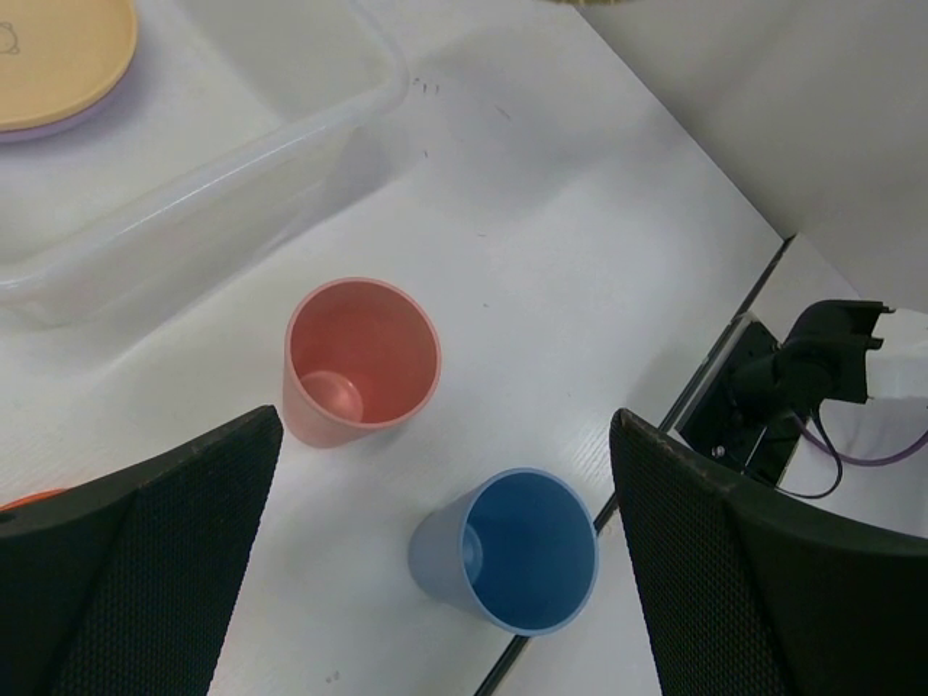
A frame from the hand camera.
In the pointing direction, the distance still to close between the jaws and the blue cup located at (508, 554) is 0.061 meters.
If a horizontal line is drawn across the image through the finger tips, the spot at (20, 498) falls below it.
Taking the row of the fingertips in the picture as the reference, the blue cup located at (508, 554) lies below it.
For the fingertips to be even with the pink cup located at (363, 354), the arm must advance 0.169 meters.
